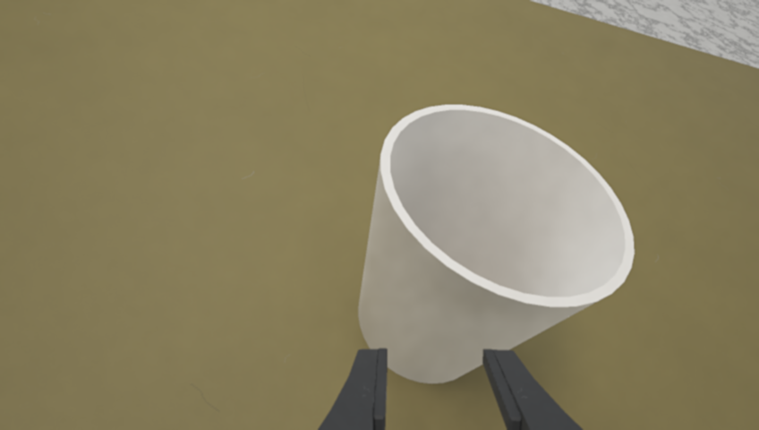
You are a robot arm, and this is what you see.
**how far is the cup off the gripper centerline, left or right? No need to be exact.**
32 mm to the right

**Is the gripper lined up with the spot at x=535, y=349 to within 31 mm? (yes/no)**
No

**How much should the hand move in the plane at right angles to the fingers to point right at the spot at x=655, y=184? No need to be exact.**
186 mm to the right; 15 mm up

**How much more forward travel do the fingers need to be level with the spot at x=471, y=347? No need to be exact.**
32 mm

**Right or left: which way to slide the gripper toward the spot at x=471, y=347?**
Right

